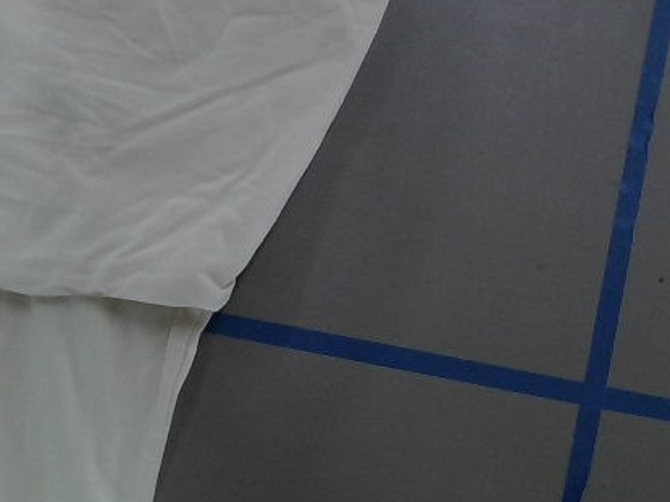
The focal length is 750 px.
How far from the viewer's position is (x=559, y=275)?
1.112 feet

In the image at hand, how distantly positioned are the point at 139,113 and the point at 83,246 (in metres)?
0.06

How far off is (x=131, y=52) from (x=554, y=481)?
269mm

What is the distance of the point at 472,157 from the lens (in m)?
0.34

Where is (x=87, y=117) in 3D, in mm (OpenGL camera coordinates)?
(-110, 60, -331)

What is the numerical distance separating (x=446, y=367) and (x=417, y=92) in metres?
0.12

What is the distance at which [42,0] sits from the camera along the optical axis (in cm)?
33.2

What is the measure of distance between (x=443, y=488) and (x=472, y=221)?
0.12 m

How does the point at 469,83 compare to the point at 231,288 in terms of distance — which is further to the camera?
the point at 469,83

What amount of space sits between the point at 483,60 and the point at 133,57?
0.518 ft

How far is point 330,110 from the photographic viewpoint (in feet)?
1.08

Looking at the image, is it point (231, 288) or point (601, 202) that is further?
point (601, 202)

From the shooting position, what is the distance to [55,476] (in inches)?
12.82

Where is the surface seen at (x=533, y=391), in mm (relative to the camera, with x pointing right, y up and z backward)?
(89, -63, -336)

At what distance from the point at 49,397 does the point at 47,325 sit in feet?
0.10

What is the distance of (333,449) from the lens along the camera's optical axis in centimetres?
33.2

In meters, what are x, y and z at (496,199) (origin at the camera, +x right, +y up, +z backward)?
(0.073, 0.023, -0.339)

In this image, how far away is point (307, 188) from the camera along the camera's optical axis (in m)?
0.34

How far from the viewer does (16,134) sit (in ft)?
1.08

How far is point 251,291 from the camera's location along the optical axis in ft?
1.09
